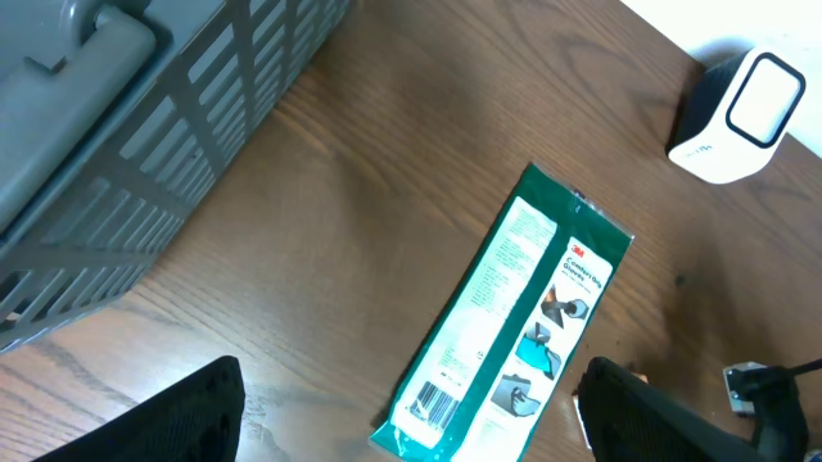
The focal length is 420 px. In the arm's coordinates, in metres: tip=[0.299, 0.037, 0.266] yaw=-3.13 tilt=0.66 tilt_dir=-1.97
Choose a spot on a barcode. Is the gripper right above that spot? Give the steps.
Barcode: pixel (434, 404)
Spot straight below the gripper: (315, 314)
Offset right in the picture ≈ 0.102 m
Offset up in the picture ≈ -0.076 m
Picture right, in the arm's axes = (cos(yaw), sin(yaw)) = (cos(-3.13), sin(-3.13)) = (-1.000, -0.012)
Picture up, in the arm's axes = (-sin(yaw), cos(yaw)) = (0.012, -1.000)
Move = offset right · picture right + offset up · picture up = 0.102 · (-1.000, -0.012) + (-0.076) · (0.012, -1.000) = (-0.103, 0.075) m
Target = tip + move = (0.299, 0.037) + (-0.103, 0.075) = (0.196, 0.112) m
Distance to move = √((-0.103)² + 0.075²) = 0.127 m
Lined up (within 0.02 m)? 0.127 ≥ 0.02, so no
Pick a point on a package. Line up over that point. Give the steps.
Package: pixel (480, 380)
Spot straight below the gripper: (315, 314)
Offset right in the picture ≈ 0.145 m
Offset up in the picture ≈ -0.058 m
Picture right, in the arm's axes = (cos(yaw), sin(yaw)) = (cos(-3.13), sin(-3.13)) = (-1.000, -0.012)
Picture up, in the arm's axes = (-sin(yaw), cos(yaw)) = (0.012, -1.000)
Move = offset right · picture right + offset up · picture up = 0.145 · (-1.000, -0.012) + (-0.058) · (0.012, -1.000) = (-0.146, 0.056) m
Target = tip + move = (0.299, 0.037) + (-0.146, 0.056) = (0.153, 0.093) m
Distance to move = √((-0.146)² + 0.056²) = 0.156 m
Lined up before moving (within 0.02 m)? 0.156 ≥ 0.02, so no
